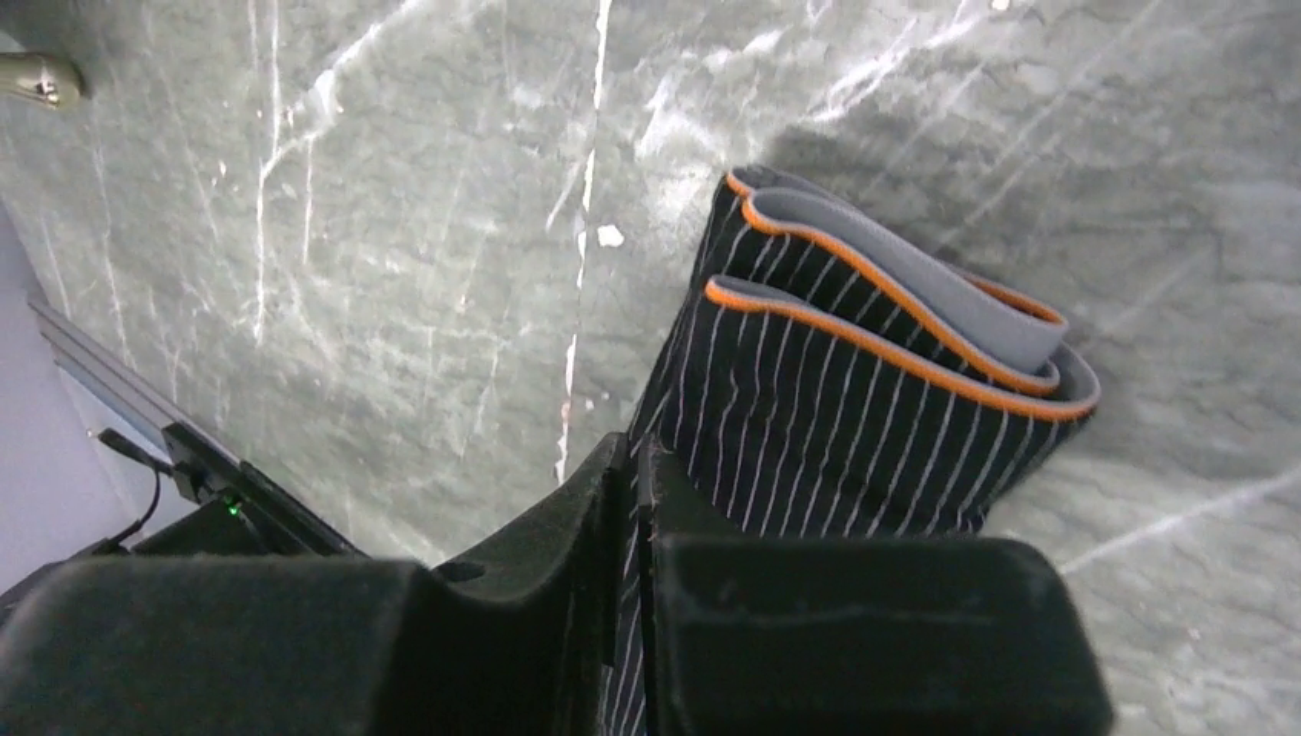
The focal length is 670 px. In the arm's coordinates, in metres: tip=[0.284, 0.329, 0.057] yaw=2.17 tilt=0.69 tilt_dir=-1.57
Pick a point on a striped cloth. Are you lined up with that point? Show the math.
Striped cloth: pixel (869, 387)
Where the gripper would land if it went straight down: (700, 396)
Gap right in the picture ≈ 0.041 m
Gap up in the picture ≈ 0.016 m
Picture right, in the arm's axes = (cos(yaw), sin(yaw)) = (cos(2.17), sin(2.17)) = (-0.564, 0.826)
Picture up, in the arm's axes = (-sin(yaw), cos(yaw)) = (-0.826, -0.564)
Move = gap right * picture right + gap up * picture up = 0.041 * (-0.564, 0.826) + 0.016 * (-0.826, -0.564) = (-0.036, 0.025) m
New position = tip + move = (0.284, 0.329) + (-0.036, 0.025) = (0.248, 0.354) m
Length of the move = sqrt((-0.036)^2 + 0.025^2) = 0.044 m
Lined up (within 0.02 m)? 0.044 >= 0.02, so no
